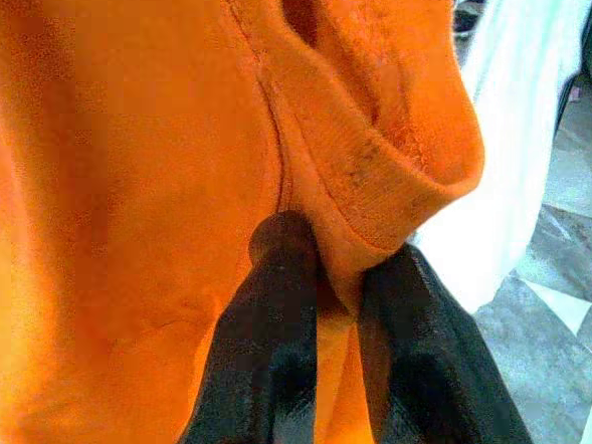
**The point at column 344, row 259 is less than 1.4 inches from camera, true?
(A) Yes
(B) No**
(B) No

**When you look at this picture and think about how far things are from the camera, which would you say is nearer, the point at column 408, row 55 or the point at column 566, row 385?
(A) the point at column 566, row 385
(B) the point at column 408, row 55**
(B) the point at column 408, row 55

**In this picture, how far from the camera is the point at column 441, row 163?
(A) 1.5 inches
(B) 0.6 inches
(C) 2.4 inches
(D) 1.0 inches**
(C) 2.4 inches

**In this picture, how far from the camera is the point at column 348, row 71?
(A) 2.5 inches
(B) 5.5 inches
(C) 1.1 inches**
(A) 2.5 inches

